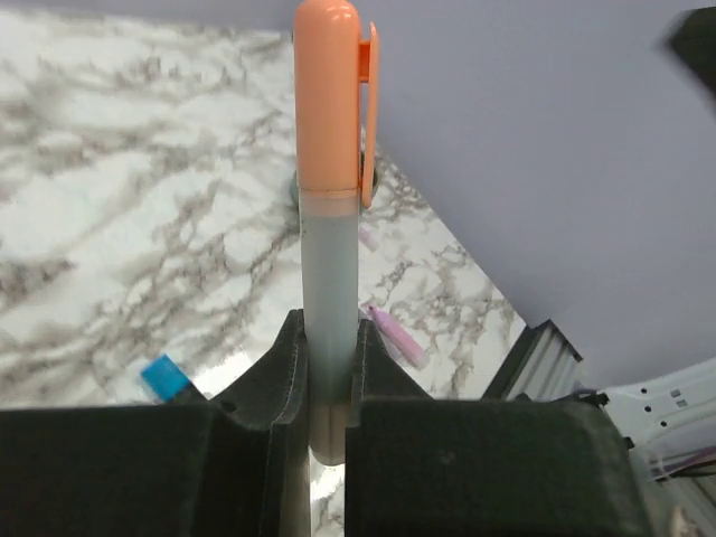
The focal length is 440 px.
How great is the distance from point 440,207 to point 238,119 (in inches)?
16.00

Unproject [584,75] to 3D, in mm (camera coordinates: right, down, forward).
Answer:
(329, -292, 639)

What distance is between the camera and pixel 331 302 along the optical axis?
10.2 centimetres

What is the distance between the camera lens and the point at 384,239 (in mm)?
659

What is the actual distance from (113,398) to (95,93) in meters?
0.36

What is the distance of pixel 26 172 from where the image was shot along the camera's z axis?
0.40 m

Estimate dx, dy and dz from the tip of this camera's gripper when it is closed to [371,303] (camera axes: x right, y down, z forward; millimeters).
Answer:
(21, 20, 423)

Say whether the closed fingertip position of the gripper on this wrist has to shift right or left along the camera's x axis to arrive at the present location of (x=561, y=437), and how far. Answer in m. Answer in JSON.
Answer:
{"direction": "right", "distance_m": 0.021}

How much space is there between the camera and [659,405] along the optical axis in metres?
0.43

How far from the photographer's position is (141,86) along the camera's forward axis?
1.781 ft

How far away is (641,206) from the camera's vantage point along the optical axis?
65.6cm

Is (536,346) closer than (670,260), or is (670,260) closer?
(670,260)

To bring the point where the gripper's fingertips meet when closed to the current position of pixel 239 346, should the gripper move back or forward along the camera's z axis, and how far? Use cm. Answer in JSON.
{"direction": "forward", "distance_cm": 28.2}

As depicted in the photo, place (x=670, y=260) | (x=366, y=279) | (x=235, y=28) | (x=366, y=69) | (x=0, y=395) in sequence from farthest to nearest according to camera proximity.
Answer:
(x=235, y=28) > (x=670, y=260) > (x=366, y=279) > (x=0, y=395) > (x=366, y=69)

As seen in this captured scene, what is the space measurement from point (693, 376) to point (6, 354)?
601mm

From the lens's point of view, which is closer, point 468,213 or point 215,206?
point 215,206

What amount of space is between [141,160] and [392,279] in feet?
1.13

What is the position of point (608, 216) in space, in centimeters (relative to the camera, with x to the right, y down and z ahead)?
(39.0, -9.1, 68.6)

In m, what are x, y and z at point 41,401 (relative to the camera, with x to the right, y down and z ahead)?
(-0.234, 0.093, 0.318)

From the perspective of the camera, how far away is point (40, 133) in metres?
0.43

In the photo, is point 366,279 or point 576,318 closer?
point 366,279

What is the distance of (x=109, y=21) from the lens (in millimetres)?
573

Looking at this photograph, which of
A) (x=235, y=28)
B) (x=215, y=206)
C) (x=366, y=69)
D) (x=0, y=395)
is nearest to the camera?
(x=366, y=69)

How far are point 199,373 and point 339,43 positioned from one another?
1.207 ft

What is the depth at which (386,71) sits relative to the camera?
0.81m

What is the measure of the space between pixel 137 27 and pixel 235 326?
1.511 ft

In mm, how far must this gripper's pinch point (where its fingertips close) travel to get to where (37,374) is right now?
299
